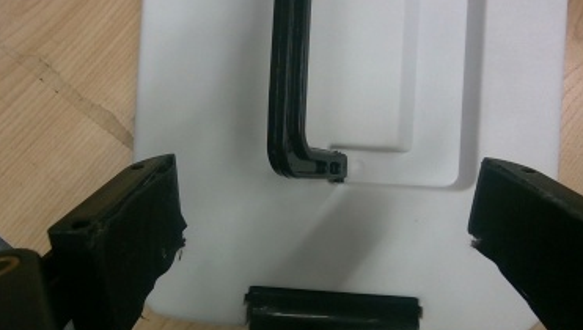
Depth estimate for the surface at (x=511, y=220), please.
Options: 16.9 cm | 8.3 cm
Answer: 8.3 cm
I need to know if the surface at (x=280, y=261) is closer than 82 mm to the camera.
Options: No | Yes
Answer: No
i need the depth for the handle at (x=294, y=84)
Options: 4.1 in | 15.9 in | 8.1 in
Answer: 4.1 in
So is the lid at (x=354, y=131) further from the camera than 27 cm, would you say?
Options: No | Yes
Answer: No
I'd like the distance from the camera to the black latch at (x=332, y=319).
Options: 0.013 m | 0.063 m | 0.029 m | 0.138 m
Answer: 0.138 m
